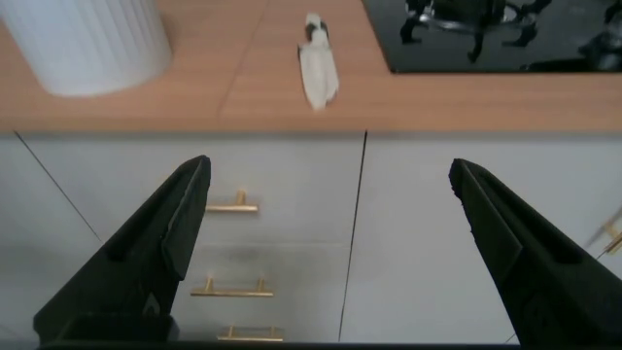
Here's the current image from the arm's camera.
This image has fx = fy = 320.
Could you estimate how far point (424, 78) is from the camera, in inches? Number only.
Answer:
15.1
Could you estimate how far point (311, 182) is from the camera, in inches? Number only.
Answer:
16.3
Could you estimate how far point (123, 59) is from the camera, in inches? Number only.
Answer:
13.9
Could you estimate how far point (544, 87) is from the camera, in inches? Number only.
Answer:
14.7
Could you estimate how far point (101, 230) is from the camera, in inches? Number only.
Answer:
19.5
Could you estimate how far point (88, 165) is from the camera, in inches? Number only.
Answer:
15.3
